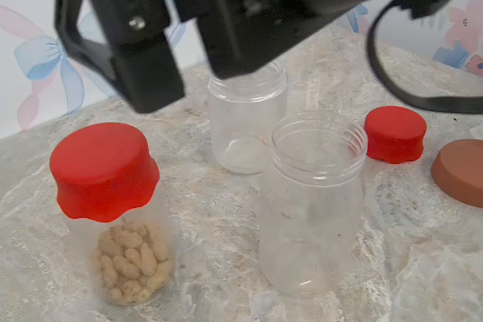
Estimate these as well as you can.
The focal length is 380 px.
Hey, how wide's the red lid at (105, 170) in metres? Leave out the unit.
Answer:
0.062
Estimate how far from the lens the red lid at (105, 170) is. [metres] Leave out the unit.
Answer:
0.234
